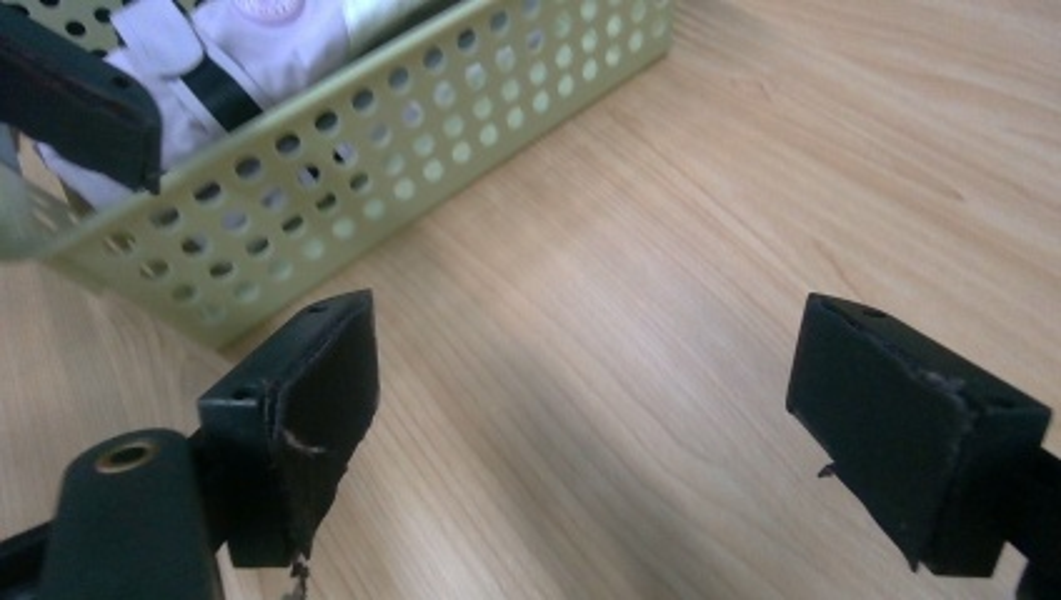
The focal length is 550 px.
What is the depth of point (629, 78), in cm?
27.9
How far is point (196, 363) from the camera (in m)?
0.222
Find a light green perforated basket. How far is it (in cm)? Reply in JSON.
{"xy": [296, 193], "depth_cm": 19.6}
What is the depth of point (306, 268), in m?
0.222
